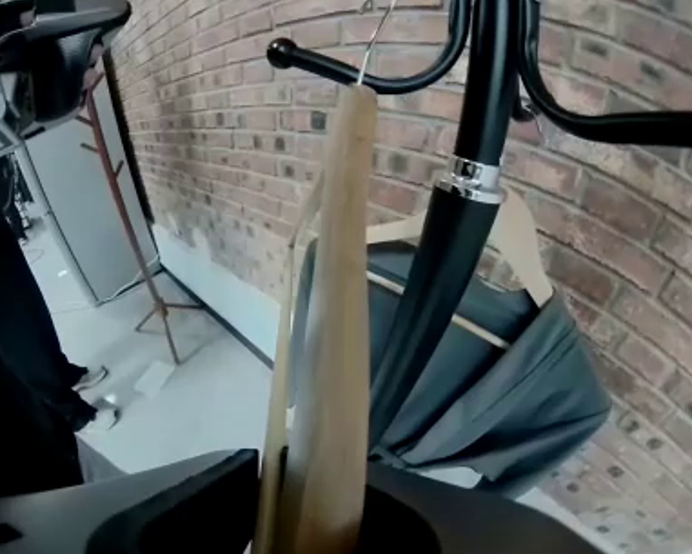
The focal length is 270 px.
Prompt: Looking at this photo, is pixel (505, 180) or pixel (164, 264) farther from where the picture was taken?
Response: Pixel (164, 264), by depth.

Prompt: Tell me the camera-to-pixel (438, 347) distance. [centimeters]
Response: The depth is 34.9 centimetres.

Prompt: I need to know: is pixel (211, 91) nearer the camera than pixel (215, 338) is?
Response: Yep.

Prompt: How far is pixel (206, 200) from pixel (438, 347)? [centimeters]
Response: It's about 98.1 centimetres.

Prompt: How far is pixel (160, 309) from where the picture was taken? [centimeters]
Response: 108.7 centimetres, roughly.

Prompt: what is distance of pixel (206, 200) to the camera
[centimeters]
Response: I'd say 96.8 centimetres.

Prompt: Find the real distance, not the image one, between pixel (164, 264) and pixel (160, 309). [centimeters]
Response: Around 66.5 centimetres, point to point.

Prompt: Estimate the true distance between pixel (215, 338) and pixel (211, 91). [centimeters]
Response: approx 105.4 centimetres

